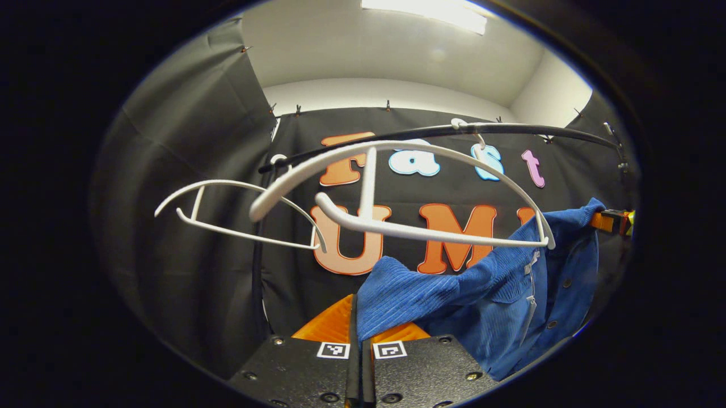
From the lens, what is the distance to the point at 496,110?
1.401 meters

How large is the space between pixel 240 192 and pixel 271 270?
40.7 cm

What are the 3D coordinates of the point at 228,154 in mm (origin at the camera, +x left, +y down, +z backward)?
(533, -237, -556)

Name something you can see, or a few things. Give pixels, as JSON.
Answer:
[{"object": "blue corduroy garment", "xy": [487, 301]}, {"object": "white hanger", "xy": [397, 226]}, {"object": "black rail", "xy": [510, 129]}]

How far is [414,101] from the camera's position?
4.661ft

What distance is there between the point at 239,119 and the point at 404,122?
0.810m

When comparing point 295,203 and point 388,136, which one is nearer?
point 388,136

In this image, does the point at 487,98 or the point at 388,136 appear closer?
the point at 388,136

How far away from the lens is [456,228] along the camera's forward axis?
2.145 ft

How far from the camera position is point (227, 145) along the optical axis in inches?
21.06

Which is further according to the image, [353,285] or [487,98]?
[487,98]

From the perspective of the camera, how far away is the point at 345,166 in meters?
0.772

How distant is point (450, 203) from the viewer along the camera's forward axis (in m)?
0.688

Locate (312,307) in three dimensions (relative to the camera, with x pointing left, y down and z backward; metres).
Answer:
(0.213, 0.492, -0.645)

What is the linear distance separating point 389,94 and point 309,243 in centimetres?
167.9

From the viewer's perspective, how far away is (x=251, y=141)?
0.708 m

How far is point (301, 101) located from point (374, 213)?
62.88 inches

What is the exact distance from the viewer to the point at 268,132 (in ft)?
2.810
